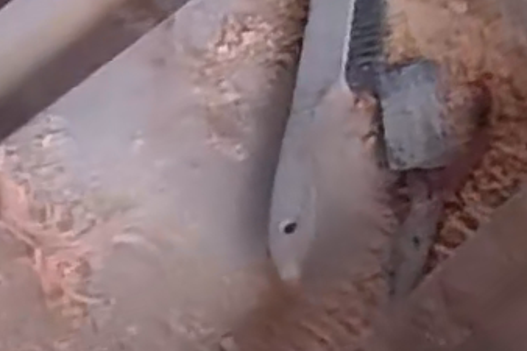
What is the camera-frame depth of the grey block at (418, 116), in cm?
49.8
